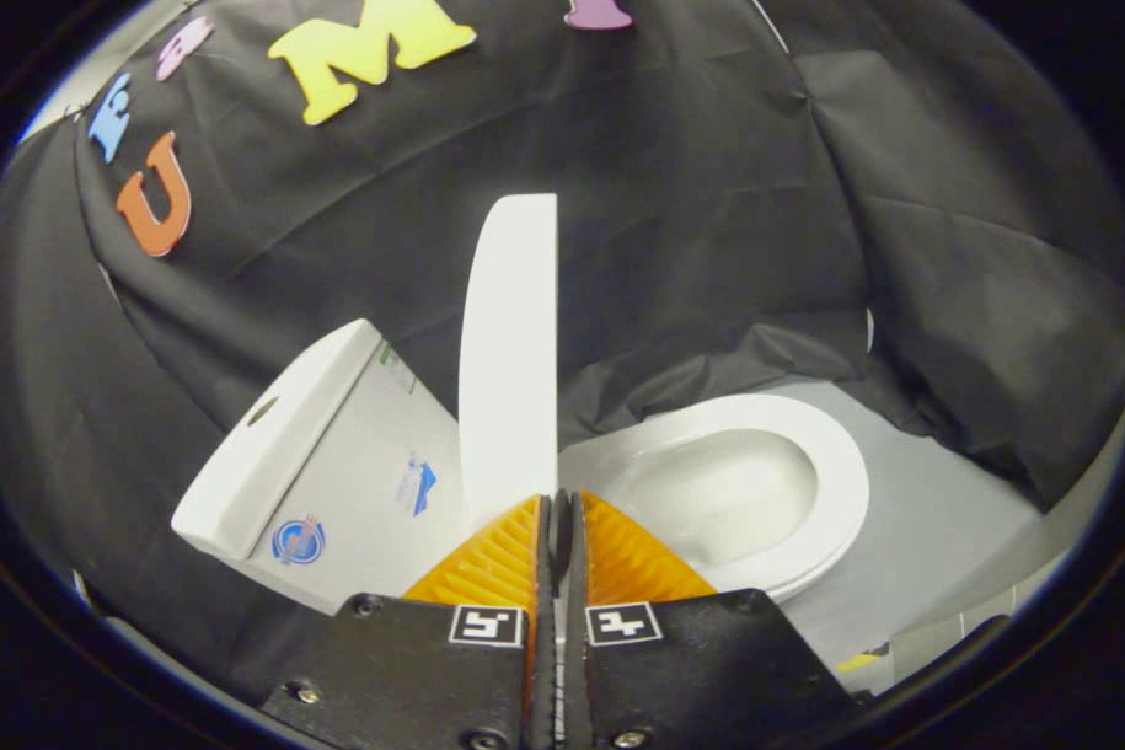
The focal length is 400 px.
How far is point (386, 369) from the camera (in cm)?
45.7
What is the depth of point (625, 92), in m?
0.709
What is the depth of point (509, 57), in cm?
60.6
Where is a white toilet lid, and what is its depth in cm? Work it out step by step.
Location: (508, 348)
Endpoints: (459, 363), (555, 363)
Size in the image = 555 - 459 = 96 px
Actual size ≈ 3.7 cm
Depth = focal length × actual size / size in the image = 400 × 3.7 / 96 = 15.4 cm
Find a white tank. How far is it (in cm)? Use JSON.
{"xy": [305, 472], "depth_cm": 25.9}
